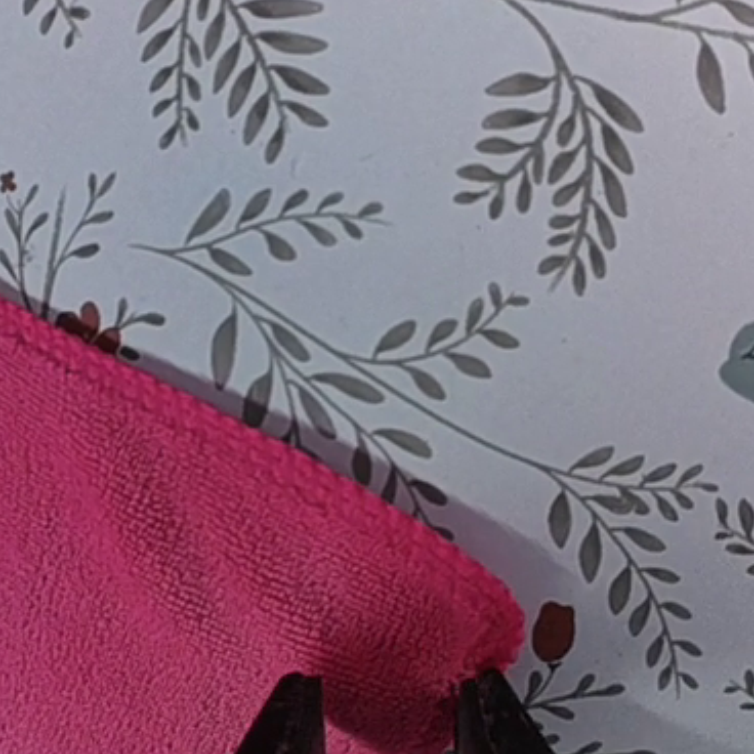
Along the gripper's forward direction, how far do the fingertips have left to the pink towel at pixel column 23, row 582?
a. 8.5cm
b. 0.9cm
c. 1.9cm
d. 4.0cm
c. 1.9cm
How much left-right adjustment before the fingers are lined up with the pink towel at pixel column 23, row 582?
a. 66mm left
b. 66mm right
a. 66mm left
